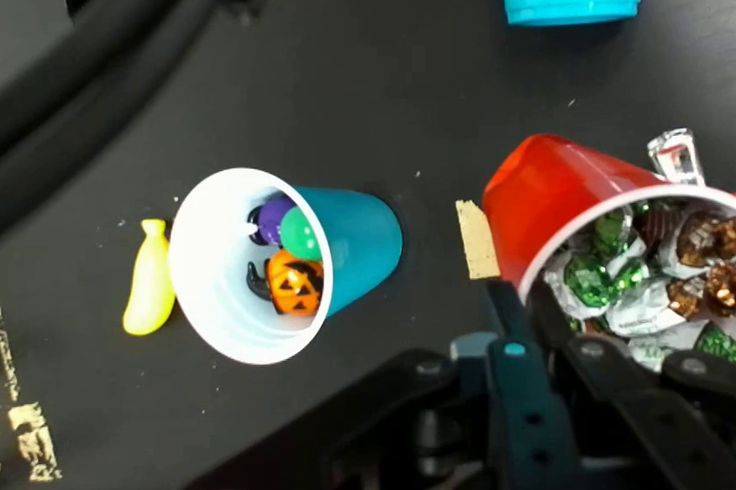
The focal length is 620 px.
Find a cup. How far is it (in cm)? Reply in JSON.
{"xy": [258, 336], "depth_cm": 33.0}
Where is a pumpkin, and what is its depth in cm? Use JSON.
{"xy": [291, 288], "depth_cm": 33.4}
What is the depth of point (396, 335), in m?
0.417
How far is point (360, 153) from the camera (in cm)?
40.5
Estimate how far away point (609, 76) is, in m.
0.334
